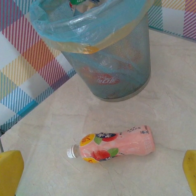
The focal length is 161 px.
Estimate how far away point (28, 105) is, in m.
0.661
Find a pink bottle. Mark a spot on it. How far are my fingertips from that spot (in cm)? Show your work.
Where the fingertips would meet: at (103, 159), depth ~ 9.3 cm
Pink bottle: at (115, 147), depth ~ 35.1 cm
Forward = object depth - fingertip depth = 35.1 - 9.3 = 25.8 cm
Right of the fingertips ~ 3.0 cm
Down from the fingertips ~ 7.2 cm
Distance = sqrt(forward**2 + right**2 + down**2) = sqrt(25.8**2 + 3.0**2 + 7.2**2) = 27.0 cm
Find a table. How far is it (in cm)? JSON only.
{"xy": [184, 102], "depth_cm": 41.5}
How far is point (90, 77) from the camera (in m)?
0.411
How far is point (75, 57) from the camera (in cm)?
35.3
